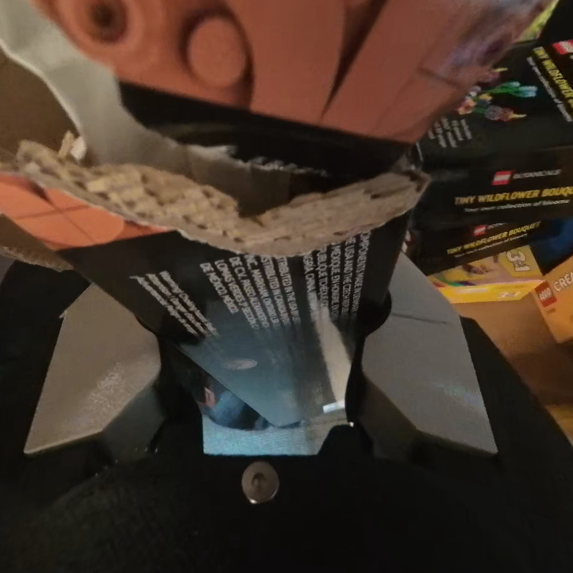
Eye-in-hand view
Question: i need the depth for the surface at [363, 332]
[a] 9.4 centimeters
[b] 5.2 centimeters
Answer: a

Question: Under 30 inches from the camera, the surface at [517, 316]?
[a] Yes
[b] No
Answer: a

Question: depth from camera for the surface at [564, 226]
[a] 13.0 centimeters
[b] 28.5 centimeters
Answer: b

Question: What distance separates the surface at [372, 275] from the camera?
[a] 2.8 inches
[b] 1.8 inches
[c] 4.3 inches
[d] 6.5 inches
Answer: a

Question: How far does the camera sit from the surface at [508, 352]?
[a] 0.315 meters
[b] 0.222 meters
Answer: a

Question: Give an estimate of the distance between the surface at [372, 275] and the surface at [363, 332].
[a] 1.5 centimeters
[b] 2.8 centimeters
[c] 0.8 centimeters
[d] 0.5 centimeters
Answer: b

